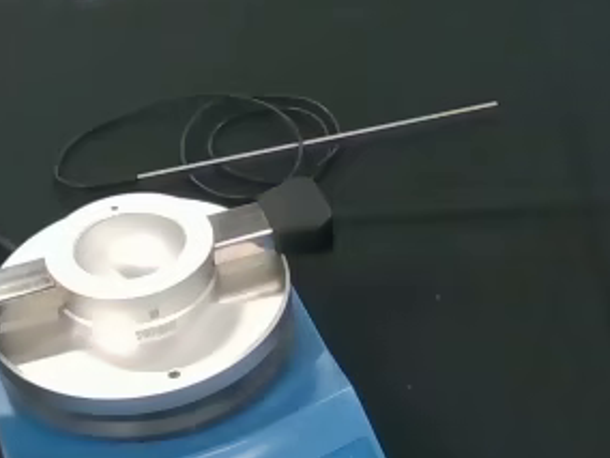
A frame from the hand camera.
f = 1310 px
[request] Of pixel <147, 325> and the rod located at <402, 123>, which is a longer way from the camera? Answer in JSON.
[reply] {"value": "rod located at <402, 123>"}
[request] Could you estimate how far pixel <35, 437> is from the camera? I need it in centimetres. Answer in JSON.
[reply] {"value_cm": 59.8}
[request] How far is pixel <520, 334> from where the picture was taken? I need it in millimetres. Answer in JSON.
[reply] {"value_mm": 718}
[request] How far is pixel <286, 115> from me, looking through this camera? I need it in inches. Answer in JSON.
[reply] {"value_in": 35.5}
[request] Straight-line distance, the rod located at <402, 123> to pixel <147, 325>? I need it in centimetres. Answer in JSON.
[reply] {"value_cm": 34.7}
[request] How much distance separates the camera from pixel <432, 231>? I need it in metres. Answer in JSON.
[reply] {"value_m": 0.795}
